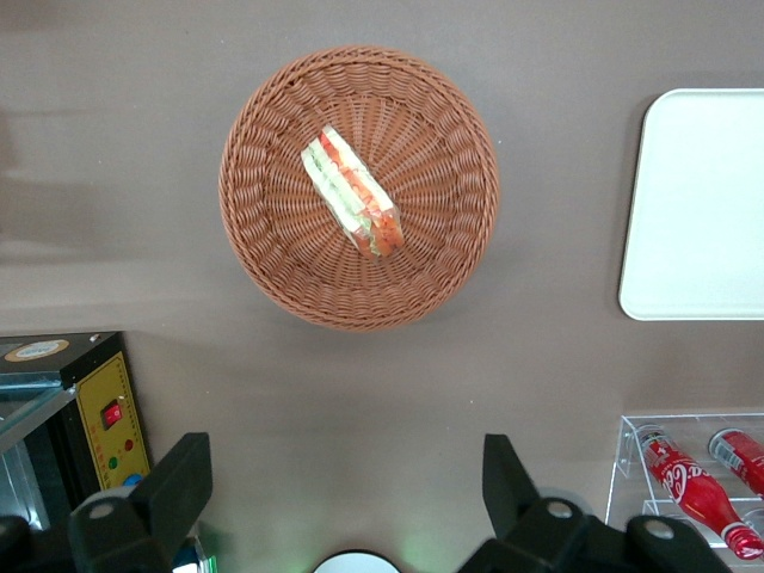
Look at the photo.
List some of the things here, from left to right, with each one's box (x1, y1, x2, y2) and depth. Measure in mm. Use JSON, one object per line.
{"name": "black and yellow machine", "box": [0, 332, 150, 529], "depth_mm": 492}
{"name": "brown wicker basket", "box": [220, 47, 499, 331], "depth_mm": 509}
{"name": "wrapped sandwich", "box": [302, 125, 403, 260], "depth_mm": 416}
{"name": "clear plastic container", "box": [605, 413, 764, 572], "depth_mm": 651}
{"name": "white tray", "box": [620, 90, 764, 320], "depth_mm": 553}
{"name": "red soda bottle", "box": [636, 425, 764, 560], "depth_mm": 503}

